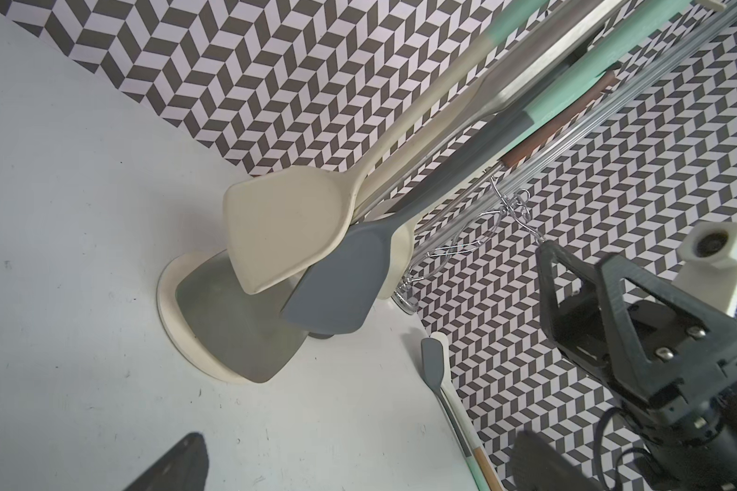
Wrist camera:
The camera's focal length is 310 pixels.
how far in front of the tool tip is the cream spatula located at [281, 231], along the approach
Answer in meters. The remaining forward travel before the fingers are even with the cream spatula located at [281, 231] is 0.137 m.
